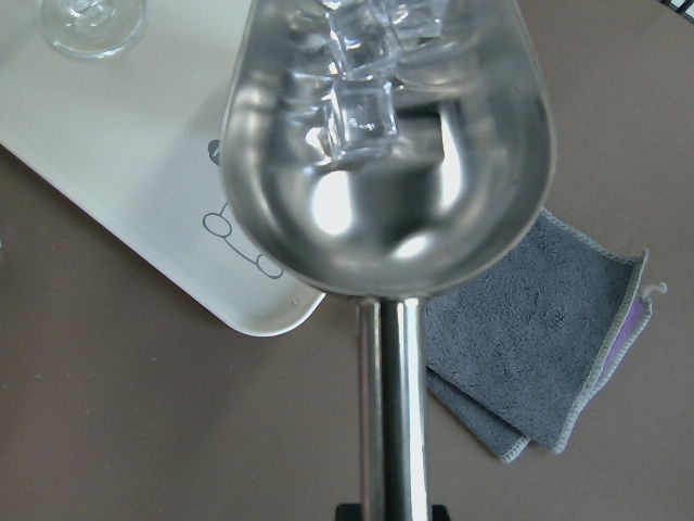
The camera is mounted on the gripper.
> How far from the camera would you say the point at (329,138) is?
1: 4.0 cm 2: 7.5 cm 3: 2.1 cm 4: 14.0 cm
4: 14.0 cm
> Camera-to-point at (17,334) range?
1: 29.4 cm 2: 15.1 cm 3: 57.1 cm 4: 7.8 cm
1: 29.4 cm
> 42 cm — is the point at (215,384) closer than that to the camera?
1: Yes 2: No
1: Yes
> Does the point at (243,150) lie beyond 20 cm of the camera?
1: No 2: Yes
1: No
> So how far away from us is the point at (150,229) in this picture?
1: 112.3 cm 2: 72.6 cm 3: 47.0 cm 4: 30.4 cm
4: 30.4 cm
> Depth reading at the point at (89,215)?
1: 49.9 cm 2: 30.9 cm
2: 30.9 cm
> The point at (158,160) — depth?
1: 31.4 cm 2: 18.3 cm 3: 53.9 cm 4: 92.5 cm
1: 31.4 cm
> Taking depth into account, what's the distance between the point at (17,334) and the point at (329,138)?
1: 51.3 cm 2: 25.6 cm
2: 25.6 cm
